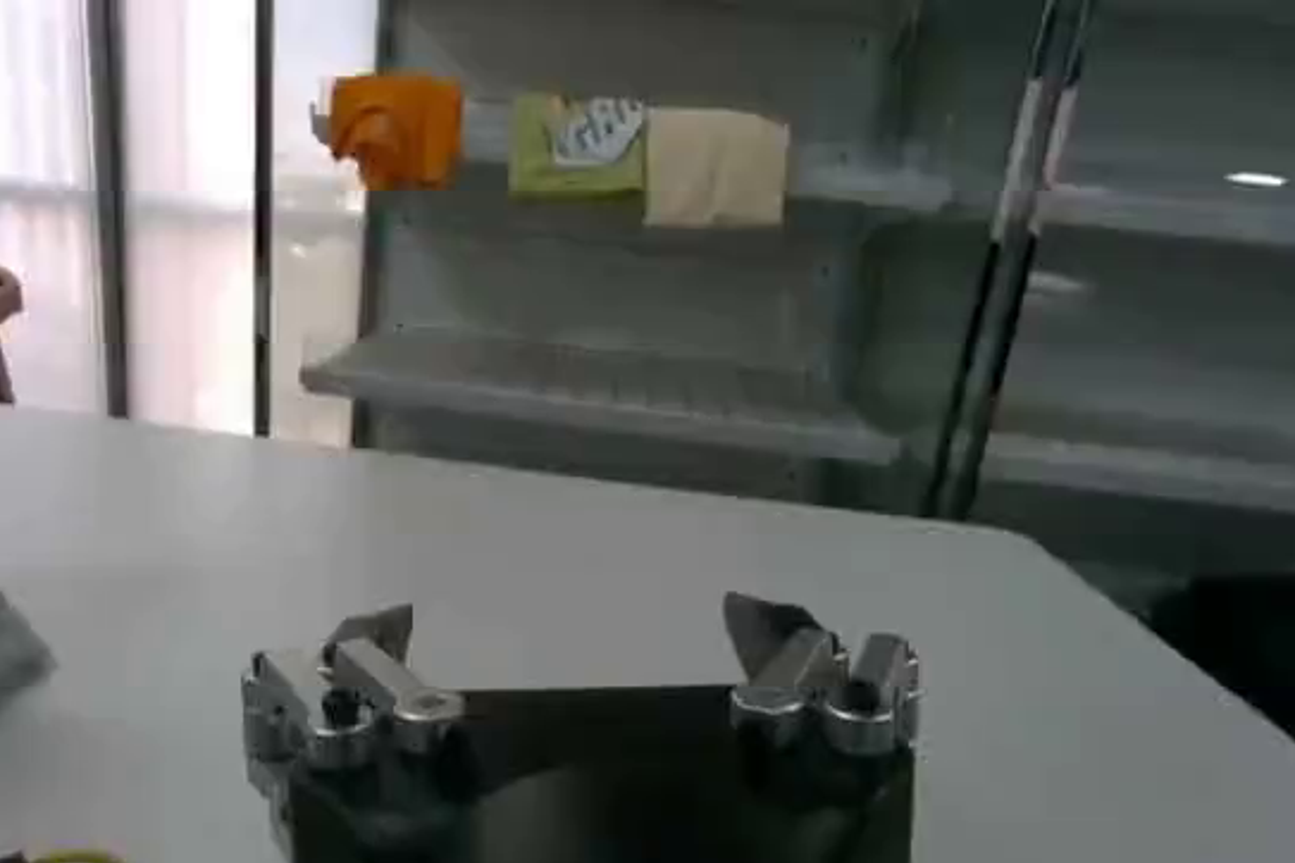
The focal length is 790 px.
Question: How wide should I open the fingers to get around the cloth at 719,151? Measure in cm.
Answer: 18.5

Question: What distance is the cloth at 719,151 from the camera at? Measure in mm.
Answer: 1075

